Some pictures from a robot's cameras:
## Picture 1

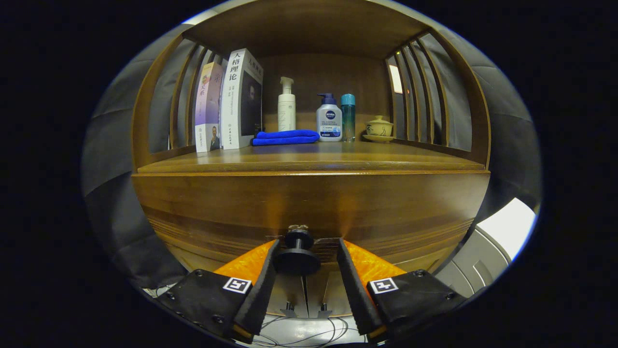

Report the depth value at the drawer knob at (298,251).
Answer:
0.109 meters.
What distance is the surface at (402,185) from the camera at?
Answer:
Roughly 0.125 meters.
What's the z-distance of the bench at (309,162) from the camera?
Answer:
Somewhere near 0.129 meters.
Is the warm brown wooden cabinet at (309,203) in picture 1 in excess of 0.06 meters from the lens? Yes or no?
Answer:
Yes.
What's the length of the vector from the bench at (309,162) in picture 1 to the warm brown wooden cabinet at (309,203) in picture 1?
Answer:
Close to 0.039 meters.
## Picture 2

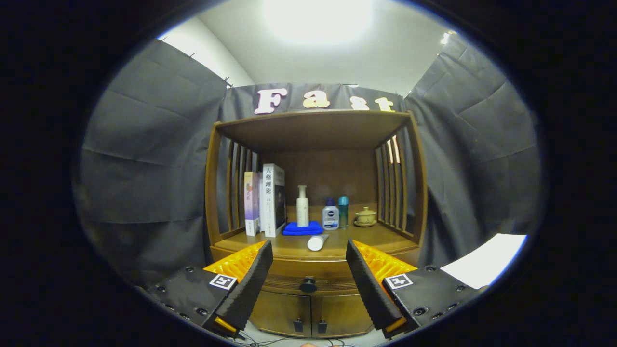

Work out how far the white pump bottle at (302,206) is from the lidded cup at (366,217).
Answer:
Roughly 0.240 meters.
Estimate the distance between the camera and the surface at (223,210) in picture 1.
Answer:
That's 0.134 meters.
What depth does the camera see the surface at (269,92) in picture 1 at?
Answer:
The surface at (269,92) in picture 1 sits about 0.400 meters away.
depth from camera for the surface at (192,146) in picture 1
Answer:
I'd estimate 0.274 meters.
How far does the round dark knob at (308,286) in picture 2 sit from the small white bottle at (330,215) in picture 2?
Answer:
Roughly 0.305 meters.
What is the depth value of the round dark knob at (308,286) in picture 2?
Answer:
Roughly 0.280 meters.
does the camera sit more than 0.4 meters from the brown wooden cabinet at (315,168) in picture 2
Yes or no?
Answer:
Yes.
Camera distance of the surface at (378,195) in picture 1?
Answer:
Around 0.129 meters.
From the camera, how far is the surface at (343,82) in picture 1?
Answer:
I'd estimate 0.392 meters.
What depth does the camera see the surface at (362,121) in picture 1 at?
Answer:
The camera is 0.430 meters from the surface at (362,121) in picture 1.
